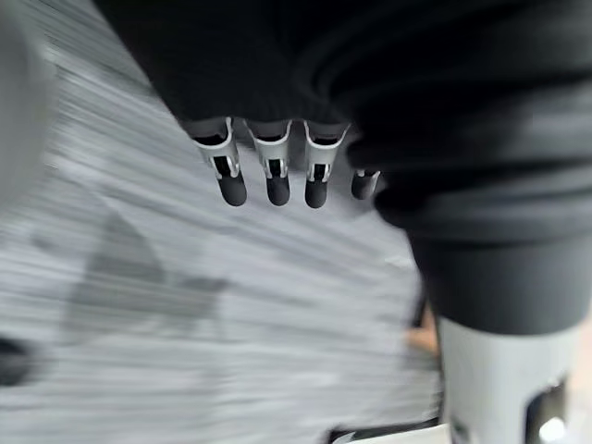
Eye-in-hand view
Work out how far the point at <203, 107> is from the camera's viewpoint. 3.5 in, roughly.
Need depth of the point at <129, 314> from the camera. Estimated at 19.5 in.
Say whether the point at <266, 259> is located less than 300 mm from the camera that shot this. No.
